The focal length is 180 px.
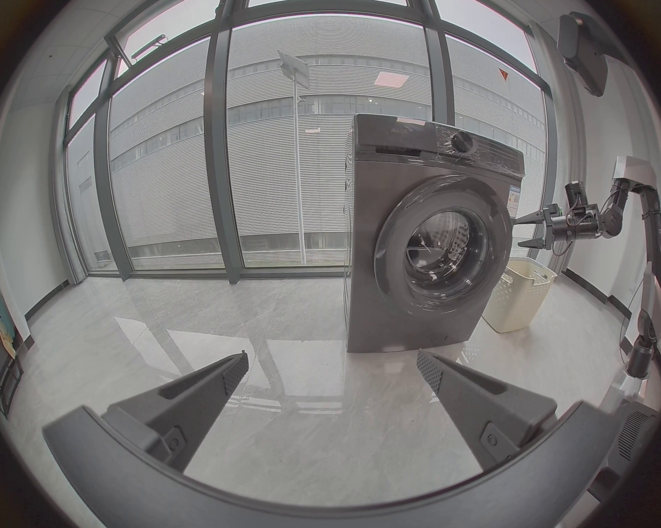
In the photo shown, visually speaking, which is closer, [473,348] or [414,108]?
[473,348]

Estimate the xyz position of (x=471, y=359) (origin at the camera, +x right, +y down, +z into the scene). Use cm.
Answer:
(62.0, 42.3, 61.0)

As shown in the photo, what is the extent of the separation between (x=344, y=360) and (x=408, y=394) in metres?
0.28

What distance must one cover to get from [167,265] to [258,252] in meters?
0.97

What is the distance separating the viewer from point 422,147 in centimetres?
36.7

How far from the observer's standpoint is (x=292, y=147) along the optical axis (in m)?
1.00

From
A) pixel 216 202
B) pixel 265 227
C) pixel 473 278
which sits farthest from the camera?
pixel 265 227

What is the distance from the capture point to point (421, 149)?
0.37 metres

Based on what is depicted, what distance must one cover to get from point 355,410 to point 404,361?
0.29 meters

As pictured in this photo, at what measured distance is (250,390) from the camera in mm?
545

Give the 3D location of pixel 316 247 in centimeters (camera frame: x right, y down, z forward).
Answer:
(-10.5, -12.1, 130.5)

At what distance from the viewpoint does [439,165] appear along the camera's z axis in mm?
389

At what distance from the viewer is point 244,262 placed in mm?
1344

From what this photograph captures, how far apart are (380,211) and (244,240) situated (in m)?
1.12

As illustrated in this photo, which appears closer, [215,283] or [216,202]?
[216,202]

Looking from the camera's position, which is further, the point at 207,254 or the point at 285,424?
the point at 207,254

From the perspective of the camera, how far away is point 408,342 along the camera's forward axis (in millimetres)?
671

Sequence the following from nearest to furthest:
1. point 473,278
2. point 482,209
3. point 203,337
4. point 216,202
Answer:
point 482,209 → point 473,278 → point 203,337 → point 216,202

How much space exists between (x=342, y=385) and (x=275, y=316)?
513 mm

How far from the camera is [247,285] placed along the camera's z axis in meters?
1.22

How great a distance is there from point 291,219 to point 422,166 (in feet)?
3.15

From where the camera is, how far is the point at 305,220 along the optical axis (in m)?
1.22

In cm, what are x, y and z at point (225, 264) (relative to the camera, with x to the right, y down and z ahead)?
(-74.3, 0.2, 117.2)
